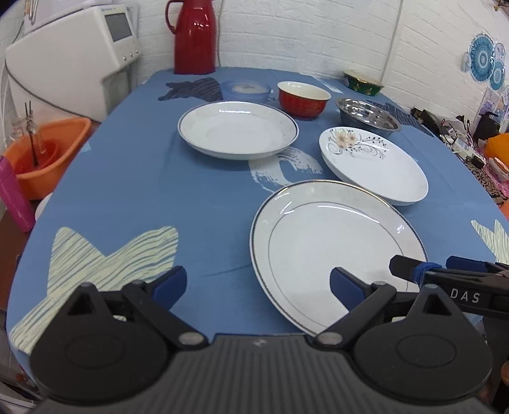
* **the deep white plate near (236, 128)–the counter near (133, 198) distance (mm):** 195
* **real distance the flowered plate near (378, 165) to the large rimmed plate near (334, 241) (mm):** 198
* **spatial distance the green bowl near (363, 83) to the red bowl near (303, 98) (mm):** 467
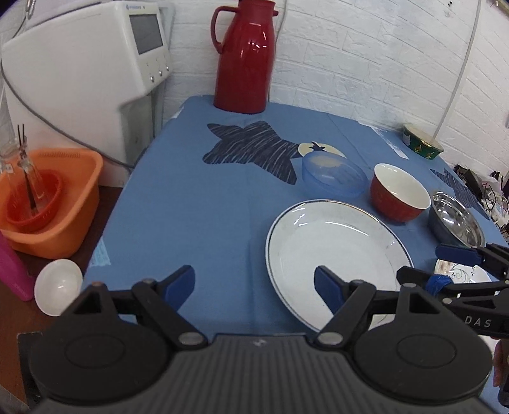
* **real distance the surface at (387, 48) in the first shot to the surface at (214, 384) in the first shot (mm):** 1101
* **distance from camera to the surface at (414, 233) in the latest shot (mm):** 325
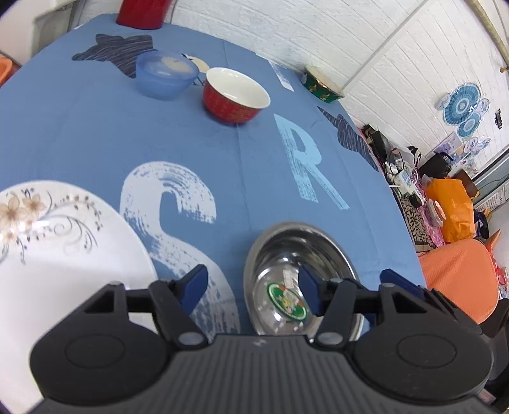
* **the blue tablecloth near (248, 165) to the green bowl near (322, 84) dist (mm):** 482
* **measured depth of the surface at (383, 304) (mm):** 76
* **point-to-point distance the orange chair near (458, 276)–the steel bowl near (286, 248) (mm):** 849
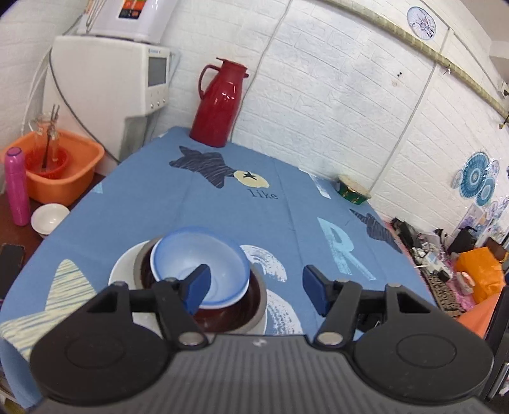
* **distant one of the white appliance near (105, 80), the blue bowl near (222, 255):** white appliance
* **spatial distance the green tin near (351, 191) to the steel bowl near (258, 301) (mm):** 722
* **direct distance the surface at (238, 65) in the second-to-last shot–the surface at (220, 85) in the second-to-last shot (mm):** 224
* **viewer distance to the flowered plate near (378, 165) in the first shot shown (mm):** 349
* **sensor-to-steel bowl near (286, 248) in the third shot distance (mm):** 255
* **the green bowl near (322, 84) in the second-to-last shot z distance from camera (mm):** 625
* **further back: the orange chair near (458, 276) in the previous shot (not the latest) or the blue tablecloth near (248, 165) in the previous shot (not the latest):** orange chair
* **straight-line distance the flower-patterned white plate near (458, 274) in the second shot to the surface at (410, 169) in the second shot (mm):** 324
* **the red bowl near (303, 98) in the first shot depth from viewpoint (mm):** 386
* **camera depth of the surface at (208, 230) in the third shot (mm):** 237
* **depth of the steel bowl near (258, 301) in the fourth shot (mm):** 245
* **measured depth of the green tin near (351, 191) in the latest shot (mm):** 856
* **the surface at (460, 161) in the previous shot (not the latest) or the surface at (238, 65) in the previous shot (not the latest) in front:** surface at (238, 65) in the previous shot (not the latest)
